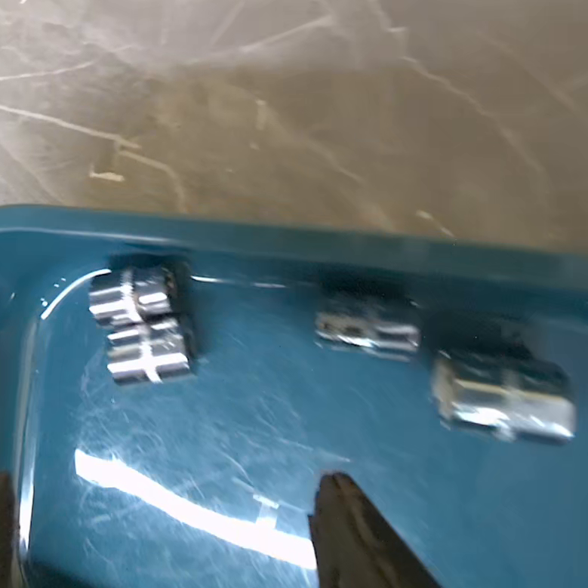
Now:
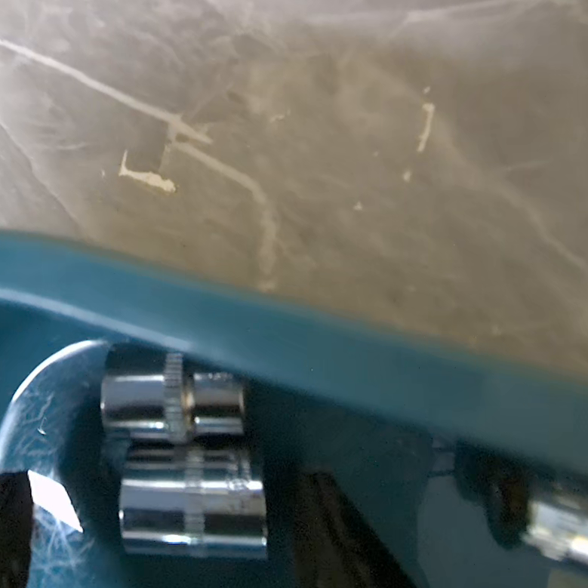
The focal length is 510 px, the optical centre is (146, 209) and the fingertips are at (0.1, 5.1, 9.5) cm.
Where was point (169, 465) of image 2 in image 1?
[133, 332]
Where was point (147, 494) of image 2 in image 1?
[123, 353]
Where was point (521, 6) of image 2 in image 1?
[304, 32]
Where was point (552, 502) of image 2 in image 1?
[327, 310]
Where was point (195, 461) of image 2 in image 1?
[147, 329]
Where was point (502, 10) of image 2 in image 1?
[294, 36]
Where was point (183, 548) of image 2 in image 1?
[148, 380]
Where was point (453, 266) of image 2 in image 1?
[287, 194]
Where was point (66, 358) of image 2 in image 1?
[69, 293]
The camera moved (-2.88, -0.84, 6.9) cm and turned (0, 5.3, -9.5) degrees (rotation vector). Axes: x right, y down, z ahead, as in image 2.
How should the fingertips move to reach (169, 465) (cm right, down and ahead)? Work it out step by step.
Same point in image 1: (133, 332)
Lens distortion: small
With the camera's turn undone = (133, 332) rotated by (0, -5.3, 9.5) degrees = (65, 325)
Shift in y = 325 - 465 = -140 px
Pixels from centre = 325 - 209 = 116 px
Depth = (focal length * move down - pixels from centre * move ahead) / shift = (510 * (-0.84) - 116 * 6.9) / (-140) = (-428.4 - 800.4) / (-140) = -1228.8 / (-140) = 8.8 cm
Right of the camera: about 0.4 cm
Down from the camera: about 4.1 cm
Offset = (right, down, depth) - fingertips = (0.4, 4.1, 8.8) - (0.1, 5.1, 9.5) = (0.3, -1.0, -0.7) cm
Would the fingertips close on that exact spot? maybe
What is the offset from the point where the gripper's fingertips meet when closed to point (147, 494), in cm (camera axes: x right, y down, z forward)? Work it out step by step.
Same point in image 1: (123, 353)
Lens distortion: small
With the camera's turn undone = (123, 353) rotated by (0, -5.3, 9.5) degrees = (52, 345)
Shift in y = 345 - 494 = -149 px
Pixels from centre = 345 - 209 = 136 px
Depth = (focal length * move down - pixels from centre * move ahead) / shift = (510 * (-0.84) - 136 * 6.9) / (-149) = (-428.4 - 938.4) / (-149) = -1366.8 / (-149) = 9.2 cm
Right of the camera: about 0.0 cm
Down from the camera: about 4.8 cm
Offset = (right, down, depth) - fingertips = (0.0, 4.8, 9.2) - (0.1, 5.1, 9.5) = (-0.1, -0.3, -0.3) cm
Would the fingertips close on that exact spot? yes
